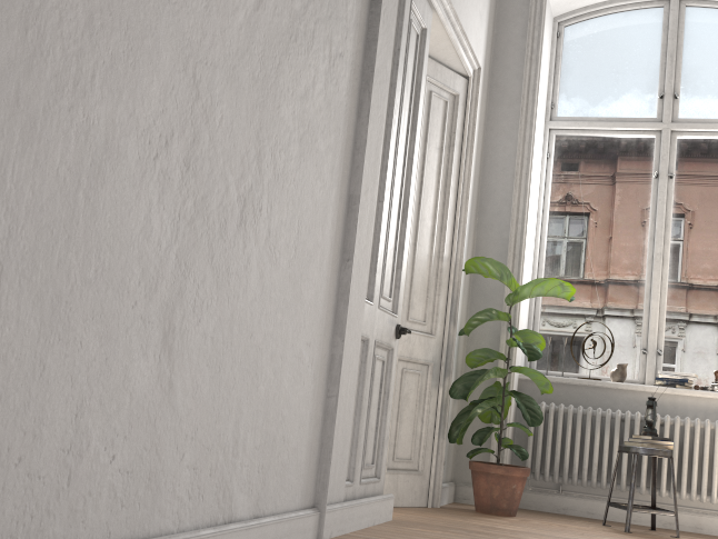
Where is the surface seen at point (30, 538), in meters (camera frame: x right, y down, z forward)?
(-0.73, 0.60, 2.19)

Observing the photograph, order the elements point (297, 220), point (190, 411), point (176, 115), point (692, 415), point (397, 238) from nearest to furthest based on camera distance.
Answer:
point (176, 115) → point (190, 411) → point (297, 220) → point (397, 238) → point (692, 415)

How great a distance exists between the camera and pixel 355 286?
4.41 metres

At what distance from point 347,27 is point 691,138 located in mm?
4098

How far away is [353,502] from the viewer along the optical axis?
4.54 meters

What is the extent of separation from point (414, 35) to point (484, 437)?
2570mm

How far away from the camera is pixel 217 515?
3.14 m

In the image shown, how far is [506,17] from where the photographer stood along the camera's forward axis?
289 inches

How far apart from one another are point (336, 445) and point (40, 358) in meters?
2.27

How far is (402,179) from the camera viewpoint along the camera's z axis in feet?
17.2

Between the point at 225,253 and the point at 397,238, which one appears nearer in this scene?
the point at 225,253

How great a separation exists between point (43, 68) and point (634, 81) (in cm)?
614

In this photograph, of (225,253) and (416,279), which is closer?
(225,253)

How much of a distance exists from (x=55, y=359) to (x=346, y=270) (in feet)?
6.81

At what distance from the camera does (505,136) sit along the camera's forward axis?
7.20 m

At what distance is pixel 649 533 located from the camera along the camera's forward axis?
20.2ft

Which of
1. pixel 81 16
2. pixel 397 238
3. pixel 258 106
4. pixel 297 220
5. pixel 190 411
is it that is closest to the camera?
pixel 81 16

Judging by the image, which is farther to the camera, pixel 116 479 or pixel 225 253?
pixel 225 253

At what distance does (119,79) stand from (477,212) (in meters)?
4.95

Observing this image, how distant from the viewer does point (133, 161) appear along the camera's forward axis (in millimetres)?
2510

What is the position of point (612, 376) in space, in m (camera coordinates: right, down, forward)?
(1.78, 0.75, 7.00)

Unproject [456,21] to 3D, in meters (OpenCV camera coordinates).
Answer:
(0.58, -1.49, 5.93)

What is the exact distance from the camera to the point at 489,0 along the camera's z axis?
7.09 meters
